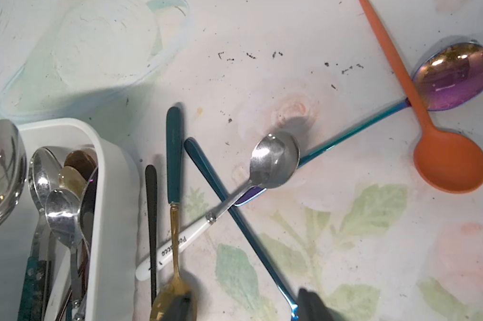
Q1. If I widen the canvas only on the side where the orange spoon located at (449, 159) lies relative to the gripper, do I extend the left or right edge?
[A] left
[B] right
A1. B

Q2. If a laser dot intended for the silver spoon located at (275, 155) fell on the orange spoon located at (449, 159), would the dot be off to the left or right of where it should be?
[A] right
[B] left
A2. A

